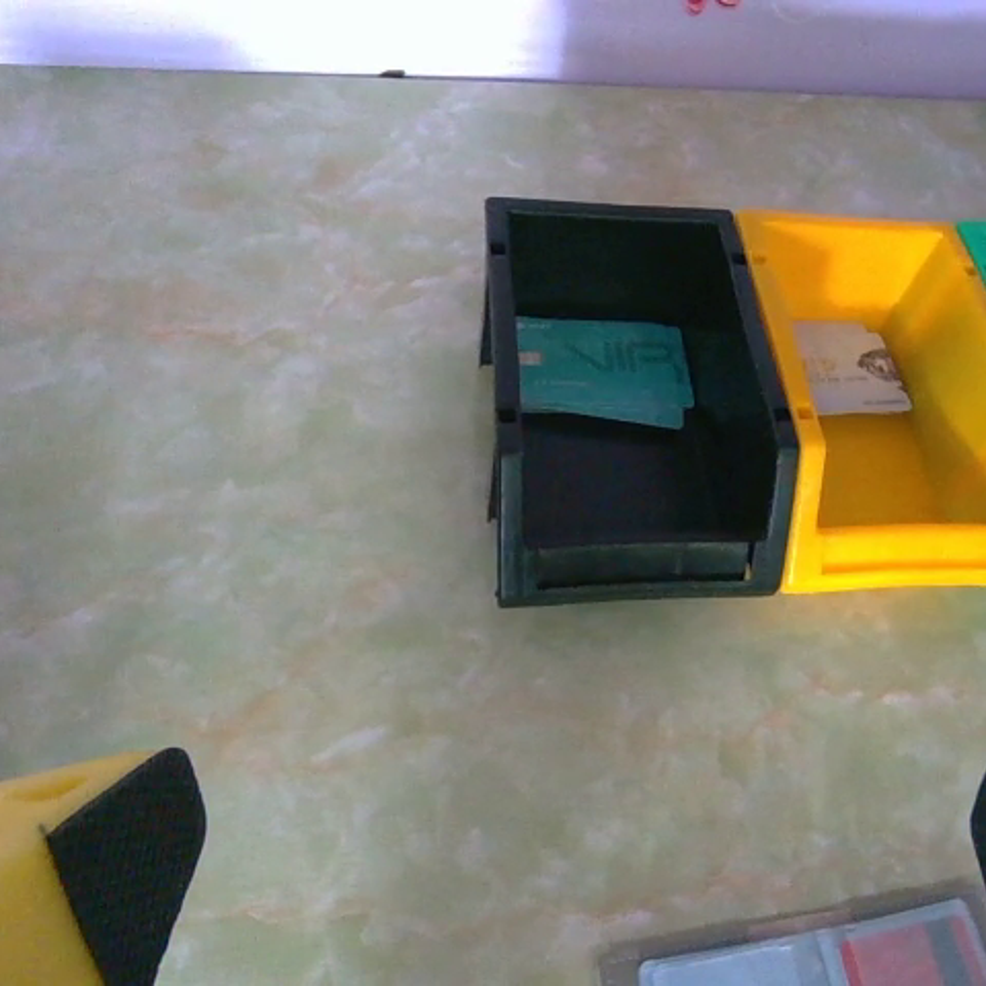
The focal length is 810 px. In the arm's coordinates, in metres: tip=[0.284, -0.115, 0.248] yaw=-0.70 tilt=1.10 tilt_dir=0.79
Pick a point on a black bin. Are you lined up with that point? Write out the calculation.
Black bin: at (609, 508)
Where the gripper would land if lowered straight down: (487, 925)
Error right in the picture: about 0.043 m
Error up in the picture: about 0.174 m
Picture right, in the arm's axes = (cos(yaw), sin(yaw)) = (cos(-0.70), sin(-0.70)) = (0.765, -0.644)
Picture up, in the arm's axes = (-sin(yaw), cos(yaw)) = (0.644, 0.765)
Move = error right * picture right + error up * picture up = 0.043 * (0.765, -0.644) + 0.174 * (0.644, 0.765) = (0.145, 0.105) m
Goal = tip + move = (0.284, -0.115) + (0.145, 0.105) = (0.429, -0.010) m
Distance to move = sqrt(0.145^2 + 0.105^2) = 0.179 m
Lined up (within 0.02 m)? 0.179 >= 0.02, so no
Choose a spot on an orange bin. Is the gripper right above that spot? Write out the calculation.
Orange bin: at (929, 494)
Where the gripper would land if lowered straight down: (487, 925)
Error right in the picture: about 0.208 m
Error up in the picture: about 0.199 m
Picture right, in the arm's axes = (cos(yaw), sin(yaw)) = (cos(-0.70), sin(-0.70)) = (0.765, -0.644)
Picture up, in the arm's axes = (-sin(yaw), cos(yaw)) = (0.644, 0.765)
Move = error right * picture right + error up * picture up = 0.208 * (0.765, -0.644) + 0.199 * (0.644, 0.765) = (0.287, 0.018) m
Goal = tip + move = (0.284, -0.115) + (0.287, 0.018) = (0.571, -0.097) m
Distance to move = sqrt(0.287^2 + 0.018^2) = 0.288 m
Lined up (within 0.02 m)? 0.288 >= 0.02, so no
